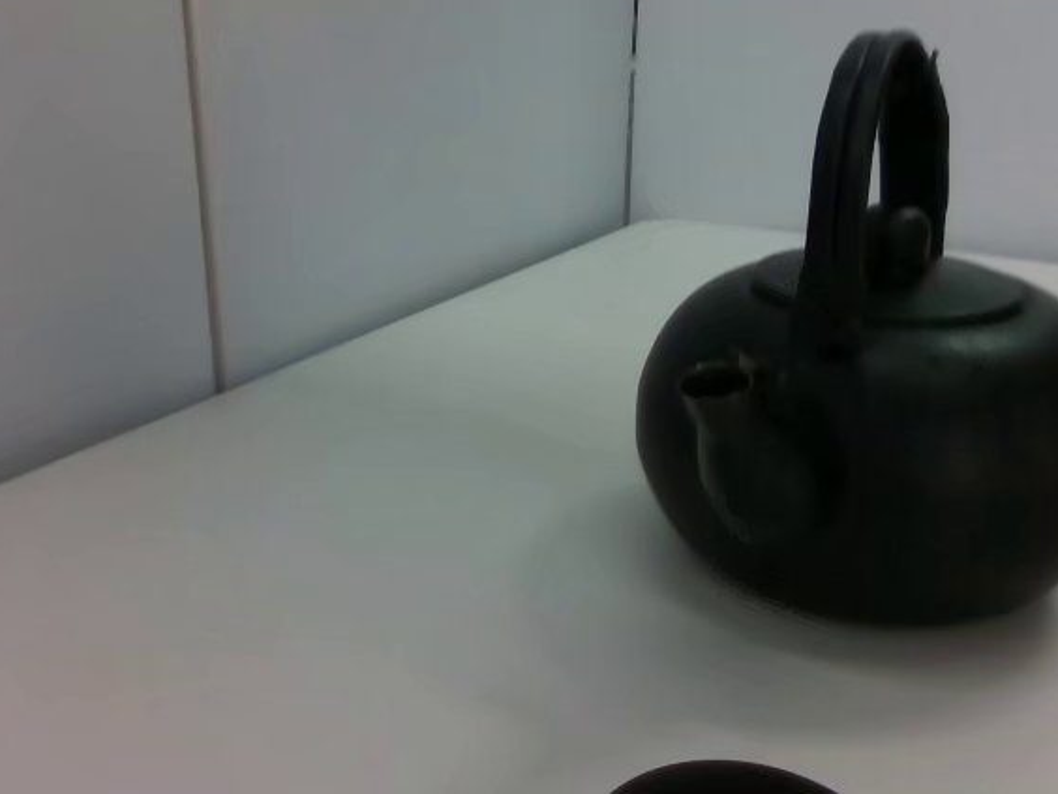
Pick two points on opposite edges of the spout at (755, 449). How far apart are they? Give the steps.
Real size ≈ 2.4 cm
Opposite edges: (698, 468), (793, 438)
Apparent size = sqrt((793 - 698)^2 + (468 - 438)^2) = 100 px
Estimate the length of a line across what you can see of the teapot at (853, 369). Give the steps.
Real size ≈ 15.3 cm
Opposite edges: (853, 42), (853, 618)
Apparent size = 618 - 42 = 576 px
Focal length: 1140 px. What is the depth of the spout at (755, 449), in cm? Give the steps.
Depth = focal length * real size / apparent size = 1140 * 2.4 / 100 = 27.4 cm
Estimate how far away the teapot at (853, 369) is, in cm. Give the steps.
Depth = focal length * real size / apparent size = 1140 * 15.3 / 576 = 30.3 cm
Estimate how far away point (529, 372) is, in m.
0.518
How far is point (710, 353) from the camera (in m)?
0.319
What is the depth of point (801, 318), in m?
0.296
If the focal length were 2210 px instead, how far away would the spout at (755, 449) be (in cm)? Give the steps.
Depth = focal length * real size / apparent size = 2210 * 2.4 / 100 = 53.0 cm
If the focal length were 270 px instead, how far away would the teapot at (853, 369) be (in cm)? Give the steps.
Depth = focal length * real size / apparent size = 270 * 15.3 / 576 = 7.2 cm
